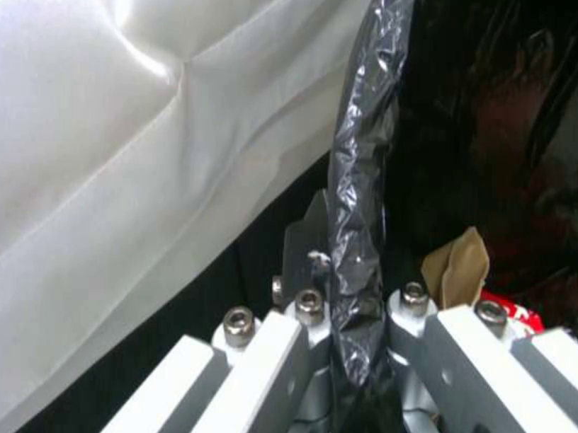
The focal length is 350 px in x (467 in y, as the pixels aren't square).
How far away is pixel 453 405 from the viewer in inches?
3.10

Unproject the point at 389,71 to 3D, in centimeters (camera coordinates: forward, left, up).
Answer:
(10.2, -3.0, 3.3)

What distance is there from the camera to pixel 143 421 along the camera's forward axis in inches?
2.55

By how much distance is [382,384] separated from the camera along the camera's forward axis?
89mm

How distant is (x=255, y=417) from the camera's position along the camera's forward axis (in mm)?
65

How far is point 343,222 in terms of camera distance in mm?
98

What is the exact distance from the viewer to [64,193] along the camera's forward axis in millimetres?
109

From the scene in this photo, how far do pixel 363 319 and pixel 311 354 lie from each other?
0.015m

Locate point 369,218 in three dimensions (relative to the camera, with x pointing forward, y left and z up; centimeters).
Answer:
(9.6, -2.3, -0.1)

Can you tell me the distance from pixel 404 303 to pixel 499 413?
33 mm

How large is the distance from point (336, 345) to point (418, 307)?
24 mm

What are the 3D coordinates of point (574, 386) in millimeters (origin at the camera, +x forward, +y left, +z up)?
(66, -56, -25)

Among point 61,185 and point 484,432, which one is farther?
point 61,185

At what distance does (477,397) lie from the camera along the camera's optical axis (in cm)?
7.0

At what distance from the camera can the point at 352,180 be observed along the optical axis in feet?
0.325

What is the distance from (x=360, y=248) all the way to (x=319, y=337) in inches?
0.83

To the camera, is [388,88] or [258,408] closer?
[258,408]

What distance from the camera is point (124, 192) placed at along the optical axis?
0.397ft

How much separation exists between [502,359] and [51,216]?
0.129 m

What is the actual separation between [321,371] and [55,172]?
92 millimetres
